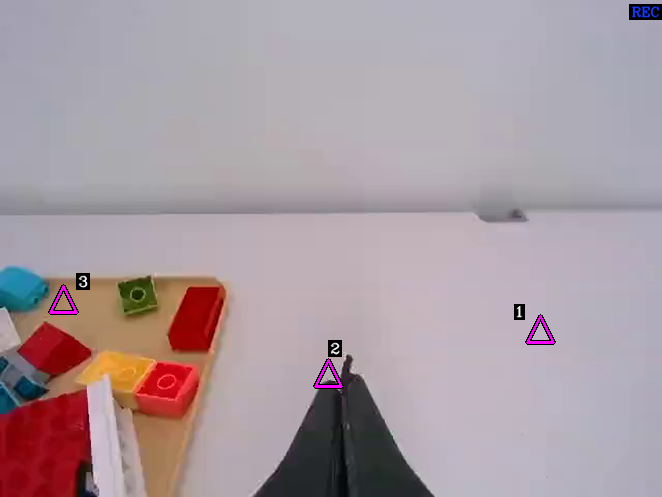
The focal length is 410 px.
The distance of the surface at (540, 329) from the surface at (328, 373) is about 20.4 cm.
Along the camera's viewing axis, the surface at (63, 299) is 40.1 cm out.
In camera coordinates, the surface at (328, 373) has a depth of 33.3 cm.
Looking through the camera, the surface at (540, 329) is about 37.7 cm away.
